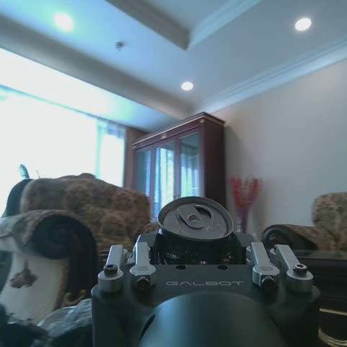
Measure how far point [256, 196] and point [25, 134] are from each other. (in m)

approx. 2.98 m

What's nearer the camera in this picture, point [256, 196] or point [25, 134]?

point [256, 196]

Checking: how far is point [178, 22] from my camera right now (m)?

approx. 2.79 m

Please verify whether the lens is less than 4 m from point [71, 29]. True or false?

true

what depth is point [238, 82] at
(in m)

approx. 3.61 m

